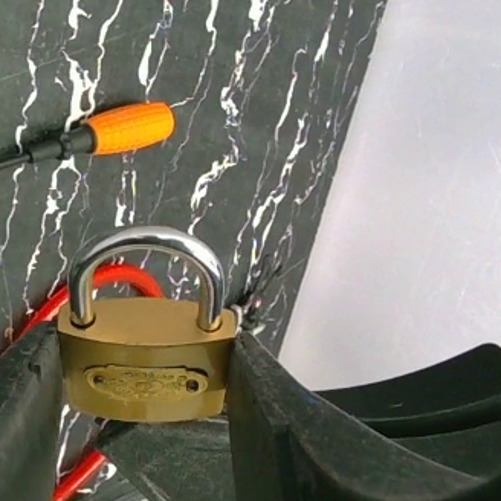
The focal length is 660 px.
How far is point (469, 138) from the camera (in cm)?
65.2
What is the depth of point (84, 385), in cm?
13.5
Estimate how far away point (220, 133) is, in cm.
51.3
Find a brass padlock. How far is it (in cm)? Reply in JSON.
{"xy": [145, 345], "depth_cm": 13.0}
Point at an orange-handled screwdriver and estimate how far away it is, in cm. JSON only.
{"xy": [132, 127], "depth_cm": 39.5}
